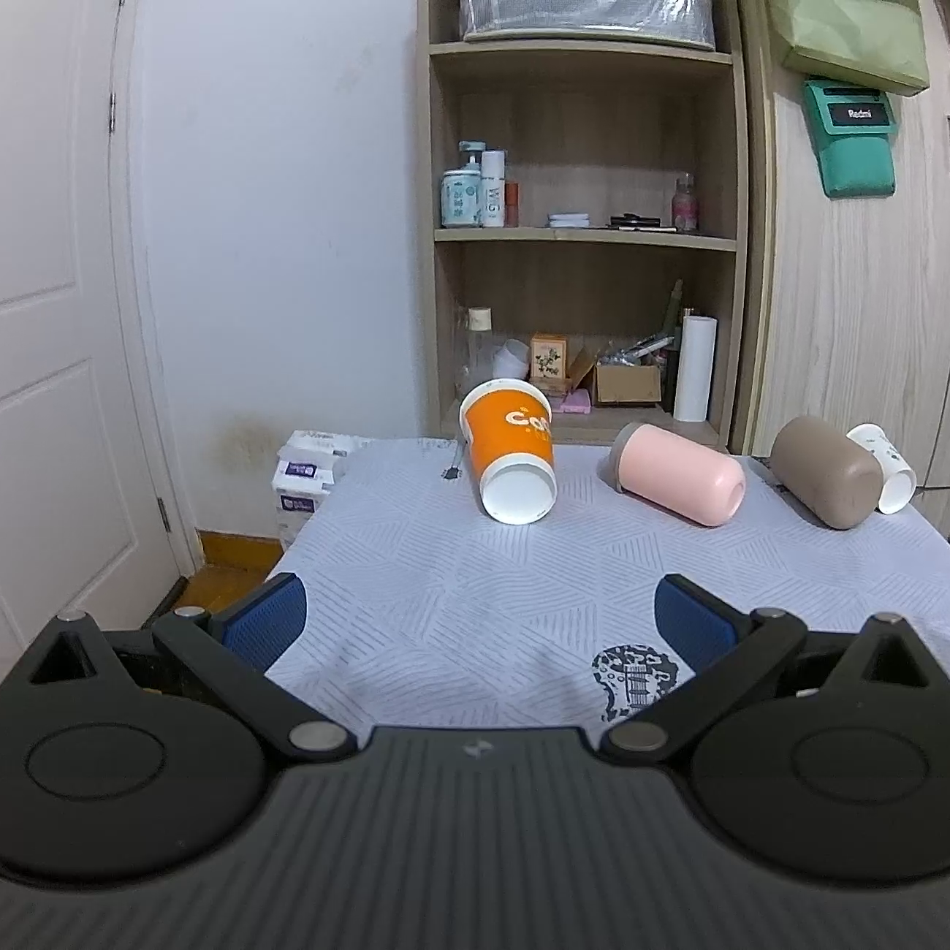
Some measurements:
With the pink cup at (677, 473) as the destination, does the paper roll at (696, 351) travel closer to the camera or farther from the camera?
Closer
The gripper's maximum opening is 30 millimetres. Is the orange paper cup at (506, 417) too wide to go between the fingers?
Yes
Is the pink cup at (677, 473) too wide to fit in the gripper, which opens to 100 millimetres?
No
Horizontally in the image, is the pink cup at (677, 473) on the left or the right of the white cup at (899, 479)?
Left
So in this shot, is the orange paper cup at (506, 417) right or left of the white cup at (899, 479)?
Left
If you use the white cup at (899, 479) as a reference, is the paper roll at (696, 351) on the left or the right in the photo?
Left
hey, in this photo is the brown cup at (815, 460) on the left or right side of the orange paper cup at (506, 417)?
Right
